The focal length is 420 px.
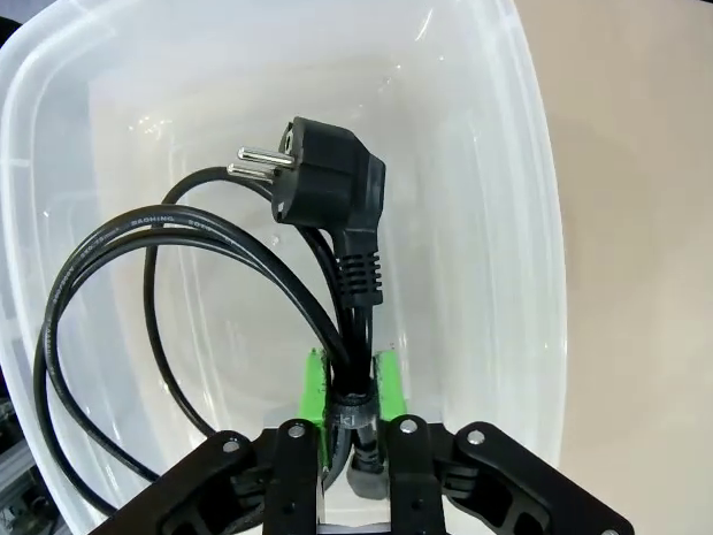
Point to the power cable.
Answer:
[332, 197]

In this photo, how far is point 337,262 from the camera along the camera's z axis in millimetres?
135

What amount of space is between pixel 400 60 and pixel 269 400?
0.20 meters

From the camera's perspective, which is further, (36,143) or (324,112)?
(324,112)

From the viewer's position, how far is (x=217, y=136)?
0.22 meters

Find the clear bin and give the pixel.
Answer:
(487,139)

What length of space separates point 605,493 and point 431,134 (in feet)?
0.92

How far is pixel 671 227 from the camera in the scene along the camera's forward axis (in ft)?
0.69

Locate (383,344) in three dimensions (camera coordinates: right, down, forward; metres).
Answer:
(0.015, 0.043, 0.230)

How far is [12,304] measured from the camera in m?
0.13

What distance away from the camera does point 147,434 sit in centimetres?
22.1

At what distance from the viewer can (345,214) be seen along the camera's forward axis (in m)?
0.13

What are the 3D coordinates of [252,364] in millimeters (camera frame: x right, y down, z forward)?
(-61, 56, 234)

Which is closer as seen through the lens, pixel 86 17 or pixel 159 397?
pixel 86 17

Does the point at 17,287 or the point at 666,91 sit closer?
the point at 17,287

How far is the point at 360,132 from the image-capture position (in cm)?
21.2

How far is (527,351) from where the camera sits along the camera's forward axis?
12.1 centimetres

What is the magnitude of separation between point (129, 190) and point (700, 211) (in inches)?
14.14

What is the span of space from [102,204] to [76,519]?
16.7cm
